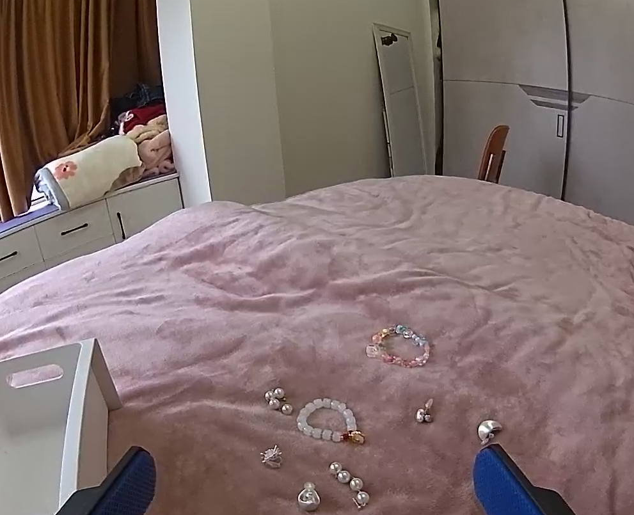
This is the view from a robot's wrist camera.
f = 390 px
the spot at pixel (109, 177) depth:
1561 mm.
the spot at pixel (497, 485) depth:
85 mm.
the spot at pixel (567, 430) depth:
310 mm.
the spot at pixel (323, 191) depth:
1325 mm.
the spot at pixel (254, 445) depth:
349 mm.
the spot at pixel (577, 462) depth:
275 mm.
